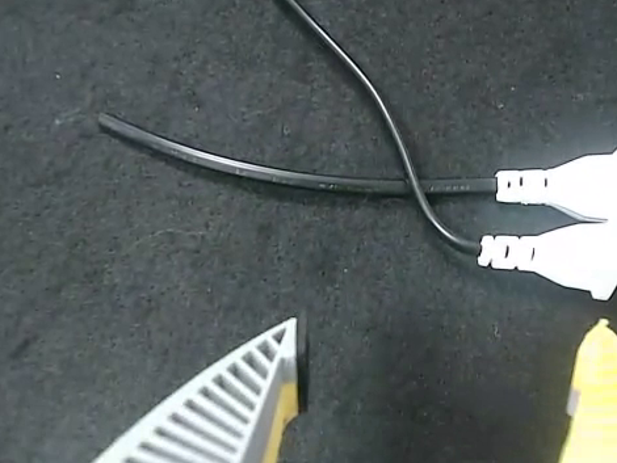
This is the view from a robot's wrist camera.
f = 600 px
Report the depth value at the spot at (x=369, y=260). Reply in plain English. The spot at (x=369, y=260) has a depth from the camera of 17.7 centimeters.
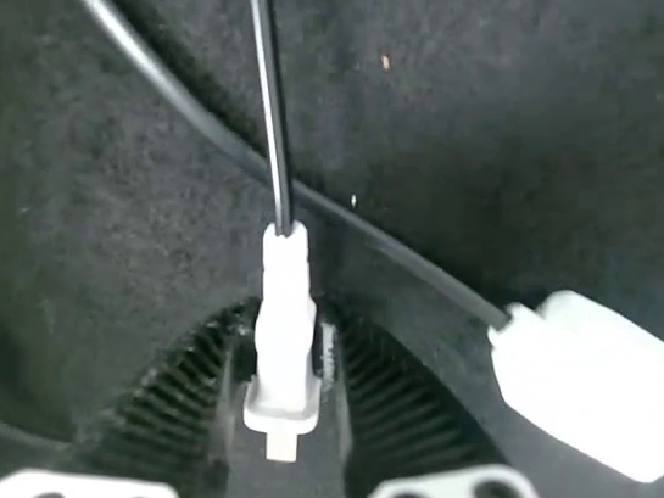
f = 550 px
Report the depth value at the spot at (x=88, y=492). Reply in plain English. The spot at (x=88, y=492) has a depth from the camera of 7.5 centimeters.
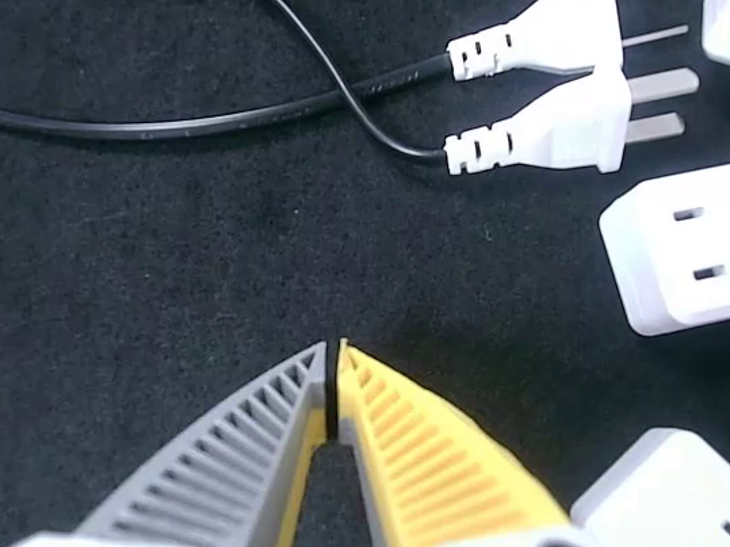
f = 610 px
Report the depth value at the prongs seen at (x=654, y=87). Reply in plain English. The prongs seen at (x=654, y=87) has a depth from the camera of 13.8 centimeters.
